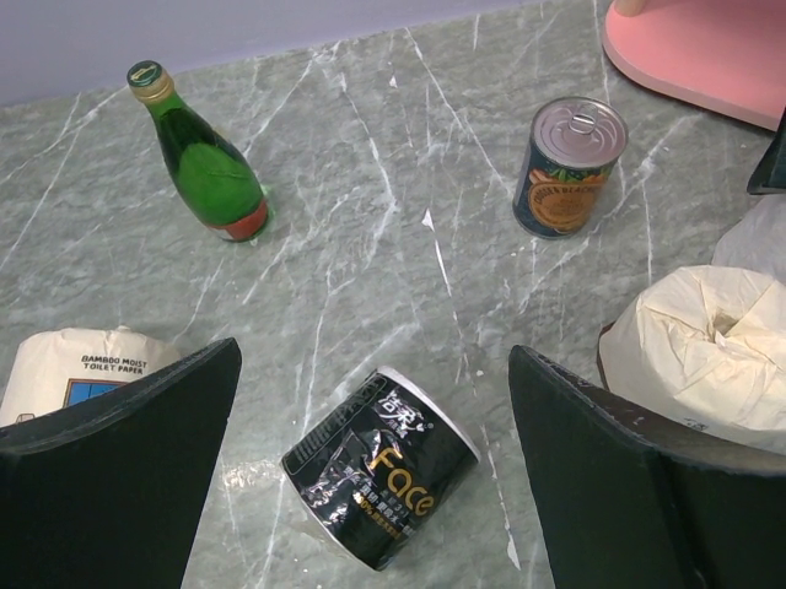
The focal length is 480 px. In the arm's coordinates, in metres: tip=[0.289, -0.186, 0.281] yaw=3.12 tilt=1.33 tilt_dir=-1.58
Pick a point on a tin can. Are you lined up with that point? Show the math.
Tin can: at (577, 144)
Spot straight below the gripper: (393, 443)
Gap right in the image ≈ 0.143 m
Gap up in the image ≈ 0.225 m
Image right, in the arm's axes = (cos(yaw), sin(yaw)) = (cos(3.12), sin(3.12)) = (-1.000, 0.022)
Image up, in the arm's axes = (-sin(yaw), cos(yaw)) = (-0.022, -1.000)
Move = gap right · image right + gap up · image up = 0.143 · (-1.000, 0.022) + 0.225 · (-0.022, -1.000) = (-0.148, -0.222) m
Goal = tip + move = (0.289, -0.186) + (-0.148, -0.222) = (0.141, -0.408) m
Distance to move = √((-0.148)² + (-0.222)²) = 0.267 m
Lined up (within 0.02 m)? 0.267 ≥ 0.02, so no
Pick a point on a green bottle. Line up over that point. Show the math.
Green bottle: at (214, 178)
Spot straight below the gripper: (393, 443)
Gap right in the image ≈ -0.155 m
Gap up in the image ≈ 0.219 m
Image right, in the arm's axes = (cos(yaw), sin(yaw)) = (cos(3.12), sin(3.12)) = (-1.000, 0.022)
Image up, in the arm's axes = (-sin(yaw), cos(yaw)) = (-0.022, -1.000)
Move = gap right · image right + gap up · image up = -0.155 · (-1.000, 0.022) + 0.219 · (-0.022, -1.000) = (0.150, -0.222) m
Goal = tip + move = (0.289, -0.186) + (0.150, -0.222) = (0.439, -0.408) m
Distance to move = √(0.150² + (-0.222)²) = 0.268 m
Already lined up (within 0.02 m)? 0.268 ≥ 0.02, so no
